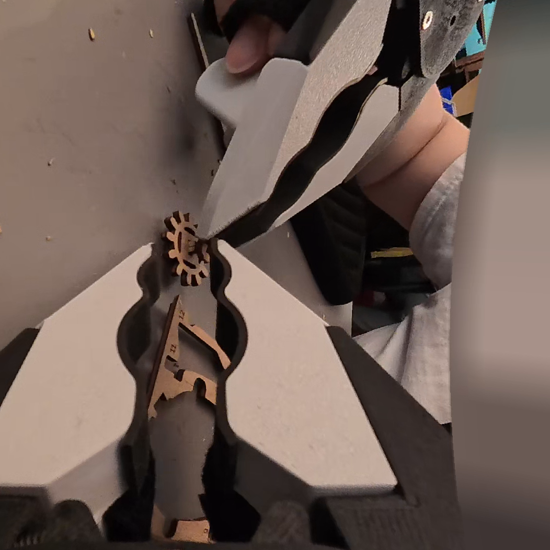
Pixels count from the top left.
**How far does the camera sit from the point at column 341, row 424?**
about 0.076 metres

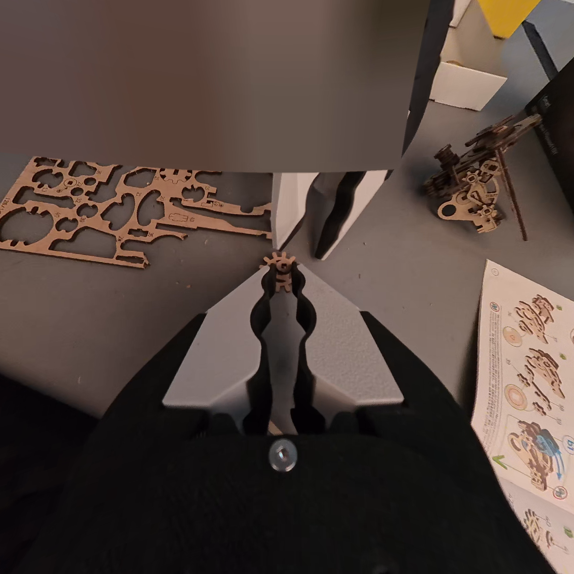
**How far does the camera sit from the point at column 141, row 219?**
about 0.171 metres

